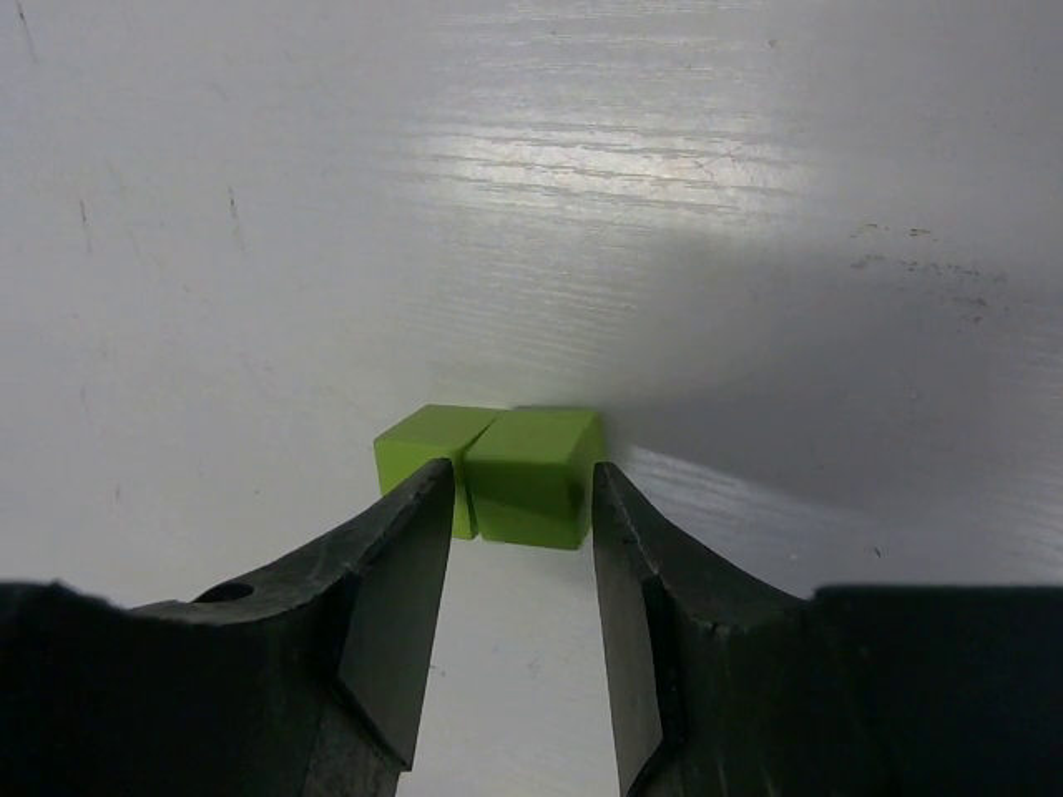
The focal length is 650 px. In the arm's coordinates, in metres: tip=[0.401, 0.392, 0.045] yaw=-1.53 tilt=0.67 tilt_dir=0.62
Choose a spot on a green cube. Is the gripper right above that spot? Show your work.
Green cube: at (529, 465)
Where the gripper would land: (520, 477)
Error right in the image ≈ 0.004 m
Error up in the image ≈ 0.006 m
Image right, in the arm's axes = (cos(yaw), sin(yaw)) = (cos(-1.53), sin(-1.53)) = (0.041, -0.999)
Image up, in the arm's axes = (-sin(yaw), cos(yaw)) = (0.999, 0.041)
Move = error right × image right + error up × image up = 0.004 × (0.041, -0.999) + 0.006 × (0.999, 0.041) = (0.006, -0.004) m
Goal = tip + move = (0.401, 0.392) + (0.006, -0.004) = (0.407, 0.388) m
Length of the move = √(0.006² + (-0.004)²) = 0.007 m
Lined up (within 0.02 m)? 0.007 < 0.02, so yes
